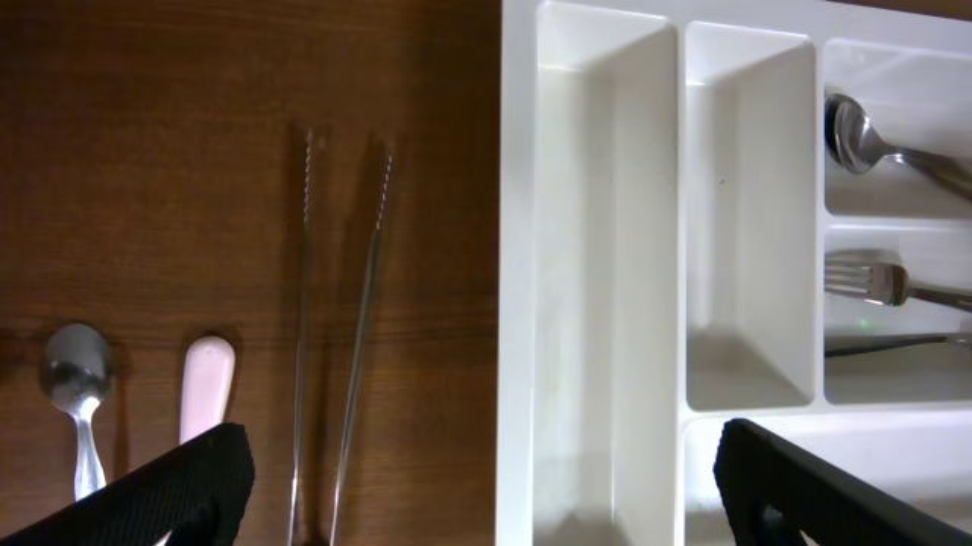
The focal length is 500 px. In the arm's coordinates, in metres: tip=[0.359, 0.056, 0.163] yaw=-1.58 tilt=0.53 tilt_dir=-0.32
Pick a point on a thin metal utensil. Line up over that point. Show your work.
Thin metal utensil: at (375, 234)
Where the gripper would land: (427, 350)
Offset right in the image ≈ -0.029 m
Offset up in the image ≈ 0.062 m
Image right, in the arm's axes = (cos(yaw), sin(yaw)) = (cos(-1.58), sin(-1.58)) = (-0.009, -1.000)
Image up, in the arm's axes = (-sin(yaw), cos(yaw)) = (1.000, -0.009)
Move = offset right × image right + offset up × image up = -0.029 × (-0.009, -1.000) + 0.062 × (1.000, -0.009) = (0.062, 0.028) m
Goal = tip + move = (0.359, 0.056) + (0.062, 0.028) = (0.421, 0.084) m
Distance to move = √(0.062² + 0.028²) = 0.068 m
Lined up already (within 0.02 m)? 0.068 ≥ 0.02, so no
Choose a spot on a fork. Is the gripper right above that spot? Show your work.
Fork: at (872, 281)
Where the gripper would land: (427, 350)
Offset right in the image ≈ 0.272 m
Offset up in the image ≈ 0.043 m
Image right, in the arm's axes = (cos(yaw), sin(yaw)) = (cos(-1.58), sin(-1.58)) = (-0.009, -1.000)
Image up, in the arm's axes = (-sin(yaw), cos(yaw)) = (1.000, -0.009)
Move = offset right × image right + offset up × image up = 0.272 × (-0.009, -1.000) + 0.043 × (1.000, -0.009) = (0.041, -0.272) m
Goal = tip + move = (0.359, 0.056) + (0.041, -0.272) = (0.400, -0.216) m
Distance to move = √(0.041² + (-0.272)²) = 0.275 m
Lined up (within 0.02 m)? 0.275 ≥ 0.02, so no
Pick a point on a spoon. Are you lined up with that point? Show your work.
Spoon: at (79, 369)
Where the gripper would land: (427, 350)
Offset right in the image ≈ -0.164 m
Offset up in the image ≈ -0.008 m
Image right, in the arm's axes = (cos(yaw), sin(yaw)) = (cos(-1.58), sin(-1.58)) = (-0.009, -1.000)
Image up, in the arm's axes = (-sin(yaw), cos(yaw)) = (1.000, -0.009)
Move = offset right × image right + offset up × image up = -0.164 × (-0.009, -1.000) + (-0.008) × (1.000, -0.009) = (-0.007, 0.164) m
Goal = tip + move = (0.359, 0.056) + (-0.007, 0.164) = (0.352, 0.220) m
Distance to move = √((-0.007)² + 0.164²) = 0.164 m
Lined up (within 0.02 m)? 0.164 ≥ 0.02, so no
